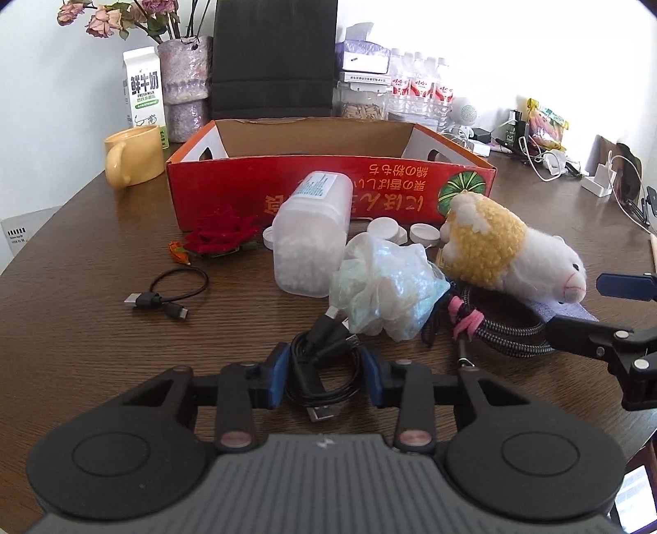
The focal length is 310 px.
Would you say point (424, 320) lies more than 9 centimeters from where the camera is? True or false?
true
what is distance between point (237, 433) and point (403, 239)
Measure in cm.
23.7 centimeters
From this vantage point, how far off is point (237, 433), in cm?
6.1 centimeters
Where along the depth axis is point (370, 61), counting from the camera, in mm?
502 millimeters
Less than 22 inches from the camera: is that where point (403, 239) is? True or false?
true
